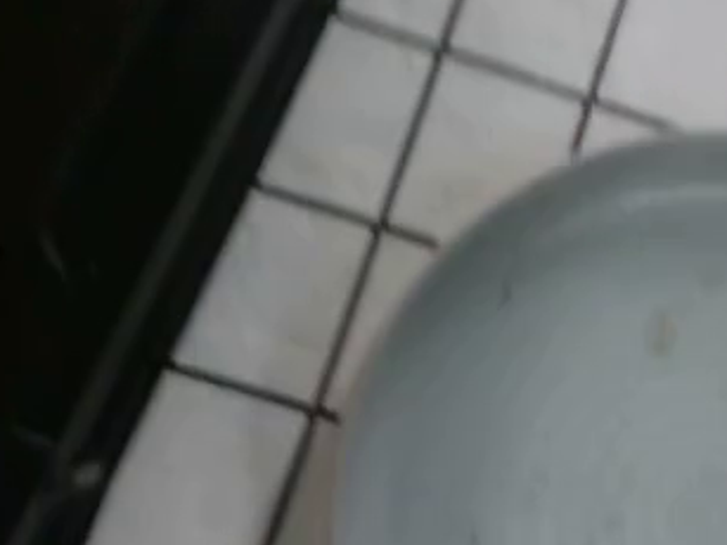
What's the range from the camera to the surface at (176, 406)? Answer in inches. 12.9in
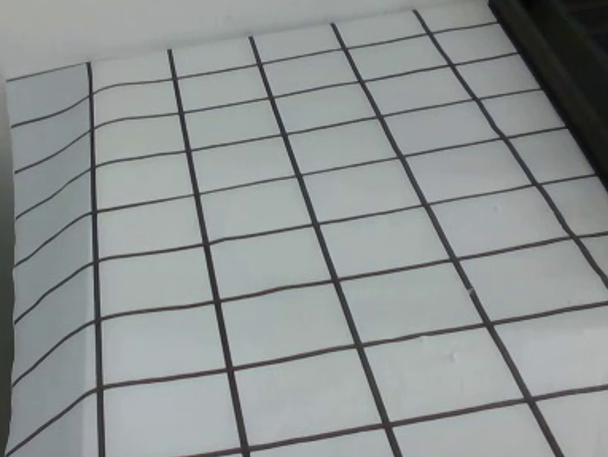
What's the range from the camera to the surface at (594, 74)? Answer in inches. 19.2in
